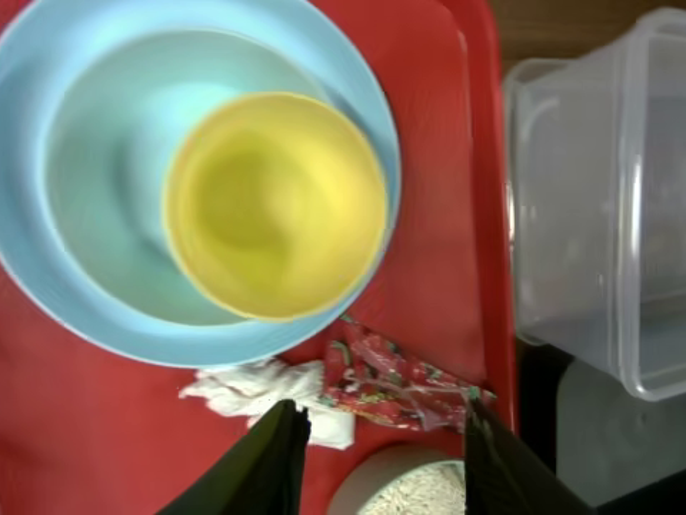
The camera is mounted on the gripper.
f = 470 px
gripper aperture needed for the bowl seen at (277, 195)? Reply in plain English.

The bowl seen at (277, 195) is approximately 2.9 in in width.

